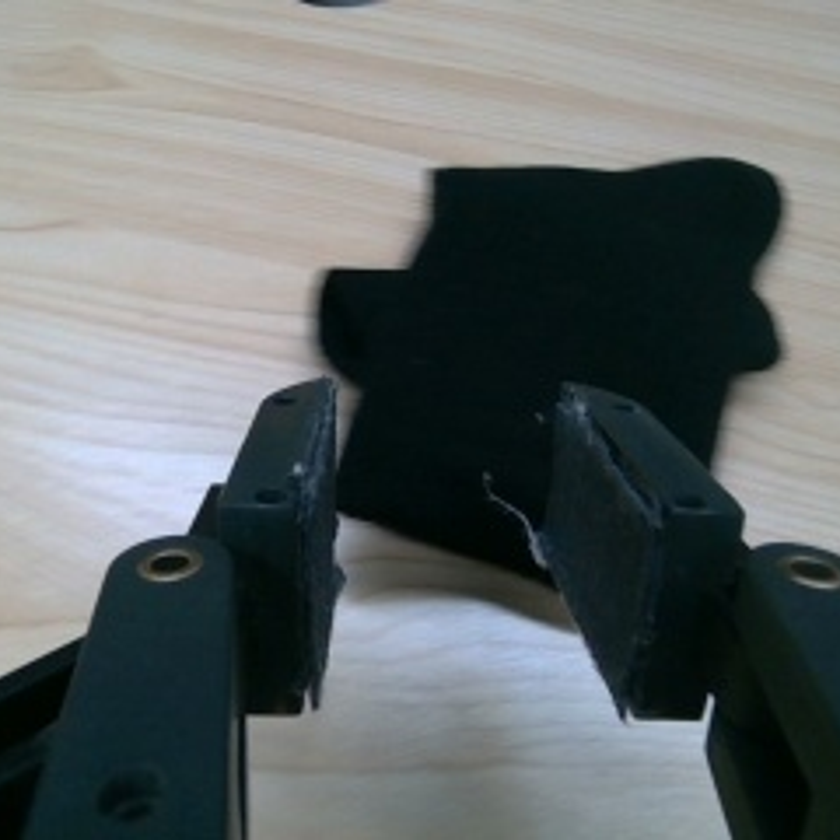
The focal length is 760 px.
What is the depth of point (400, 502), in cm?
15.2
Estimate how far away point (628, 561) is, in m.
0.078
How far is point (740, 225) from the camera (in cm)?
20.3
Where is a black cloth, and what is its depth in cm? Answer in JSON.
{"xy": [579, 281], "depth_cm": 18.6}
